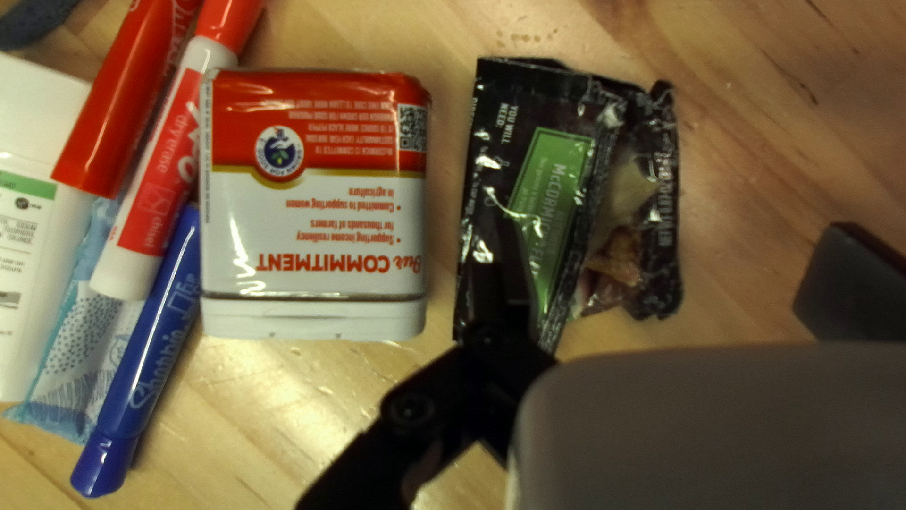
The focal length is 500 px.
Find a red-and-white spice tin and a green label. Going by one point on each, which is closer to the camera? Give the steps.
Red-and-white spice tin: pixel (316, 203), depth ≈ 15.0 cm
Green label: pixel (552, 203), depth ≈ 17.4 cm
Comparison: 15.0 < 17.4
Closer: red-and-white spice tin
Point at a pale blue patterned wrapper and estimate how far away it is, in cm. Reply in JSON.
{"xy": [71, 350], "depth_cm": 17.7}
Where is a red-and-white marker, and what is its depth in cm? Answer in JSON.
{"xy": [156, 180], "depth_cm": 16.8}
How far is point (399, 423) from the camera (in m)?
0.09
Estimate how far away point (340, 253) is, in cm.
15.1
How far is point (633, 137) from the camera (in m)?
0.17
